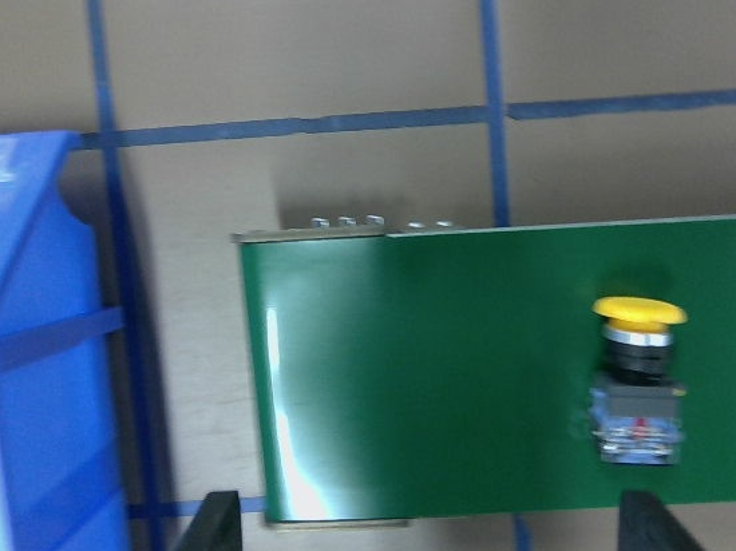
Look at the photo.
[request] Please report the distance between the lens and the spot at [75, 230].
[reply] 0.367 m
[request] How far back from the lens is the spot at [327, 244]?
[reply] 0.321 m
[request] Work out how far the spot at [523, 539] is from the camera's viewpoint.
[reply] 0.401 m
